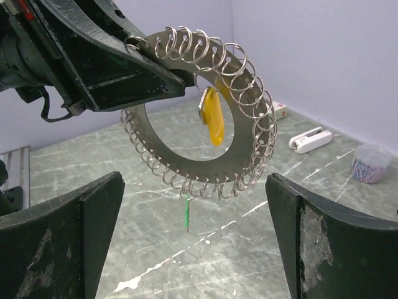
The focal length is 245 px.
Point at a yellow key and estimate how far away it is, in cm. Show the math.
Position in the image: (215, 121)
Edge pixels: (206, 88), (216, 145)
Size in the image = sqrt((216 - 206)^2 + (145 - 88)^2) = 58 px
True size: about 4.1 cm
Distance from the camera = focal length * true size / size in the image = 245 * 4.1 / 58 = 17.3 cm
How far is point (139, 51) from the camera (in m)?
0.19
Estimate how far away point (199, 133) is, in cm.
67.8
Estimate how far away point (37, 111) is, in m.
0.66
